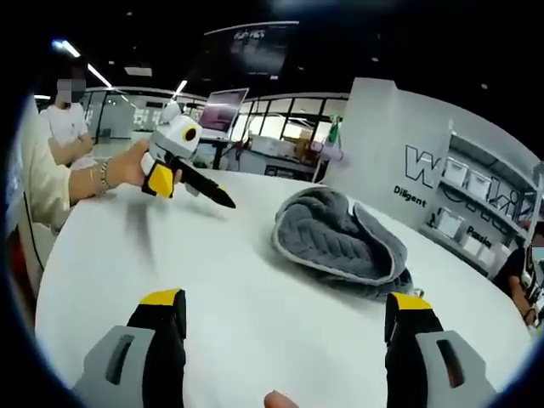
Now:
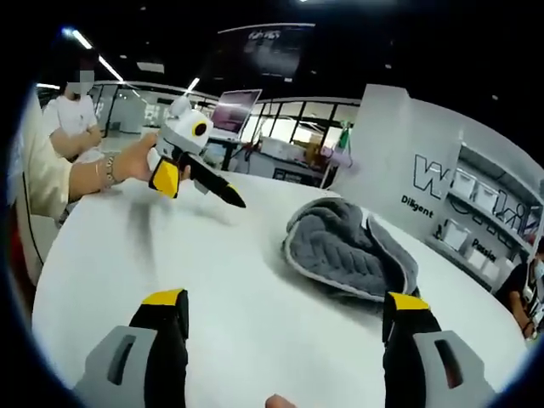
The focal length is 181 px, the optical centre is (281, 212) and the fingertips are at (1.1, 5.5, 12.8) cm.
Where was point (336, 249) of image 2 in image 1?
[323, 235]
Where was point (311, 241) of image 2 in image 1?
[298, 229]
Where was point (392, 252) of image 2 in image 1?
[380, 237]
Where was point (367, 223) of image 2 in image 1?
[354, 210]
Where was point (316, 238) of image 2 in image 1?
[303, 225]
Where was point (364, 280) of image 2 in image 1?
[351, 263]
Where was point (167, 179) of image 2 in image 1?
[163, 181]
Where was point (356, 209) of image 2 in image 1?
[342, 197]
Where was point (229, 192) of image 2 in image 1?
[220, 193]
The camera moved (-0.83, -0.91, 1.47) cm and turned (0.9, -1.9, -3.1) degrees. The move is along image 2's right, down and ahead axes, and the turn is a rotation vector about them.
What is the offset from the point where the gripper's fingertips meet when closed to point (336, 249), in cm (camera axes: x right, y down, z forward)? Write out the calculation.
In image 1: (323, 235)
Lens distortion: small
Without the rotation = (323, 235) rotated by (-0.9, 1.9, 3.1) degrees = (328, 241)
Shift in x = 328 − 336 = -8 px, too small to triangulate
Depth ≈ 22.7 cm
Right of the camera ≈ 7.2 cm
Down from the camera ≈ 4.8 cm
From the fingertips = (right, down, depth) − fingertips = (7.2, 4.8, 22.7) − (1.1, 5.5, 12.8) = (6.1, -0.7, 9.9) cm
Would closing now pinch that exact spot? no
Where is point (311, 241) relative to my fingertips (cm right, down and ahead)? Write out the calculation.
In image 1: (298, 229)
Lens distortion: small
Without the rotation = (298, 229) rotated by (-0.9, 1.9, 3.1) degrees = (303, 233)
Shift in x = 303 − 311 = -8 px, too small to triangulate
Depth ≈ 23.7 cm
Right of the camera = (x − centre x) × depth ÷ focal length = (311 − 281) × 23.7 ÷ 181 = 3.9 cm
Down from the camera = (y − centre y) × depth ÷ focal length = (241 − 212) × 23.7 ÷ 181 = 3.8 cm
From the fingertips = (right, down, depth) − fingertips = (3.9, 3.8, 23.7) − (1.1, 5.5, 12.8) = (2.8, -1.7, 10.9) cm
Would closing now pinch that exact spot? no
